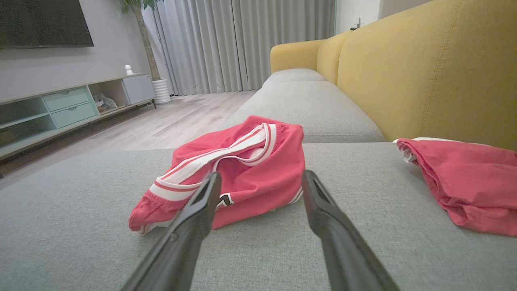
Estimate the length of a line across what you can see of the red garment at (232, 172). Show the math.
Real size ~ 21.0 cm
Opposite edges: (137, 204), (302, 149)
Size in pixels = sqrt((302 - 137)**2 + (204 - 149)**2) = 174 px
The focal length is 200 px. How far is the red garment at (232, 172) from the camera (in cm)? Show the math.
Depth = focal length * real size / size in pixels = 200 * 21.0 / 174 = 24.1 cm
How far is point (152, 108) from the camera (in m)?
2.93
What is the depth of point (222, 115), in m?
2.23
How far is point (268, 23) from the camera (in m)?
3.13
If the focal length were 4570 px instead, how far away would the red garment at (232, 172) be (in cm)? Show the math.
Depth = focal length * real size / size in pixels = 4570 * 21.0 / 174 = 551.6 cm
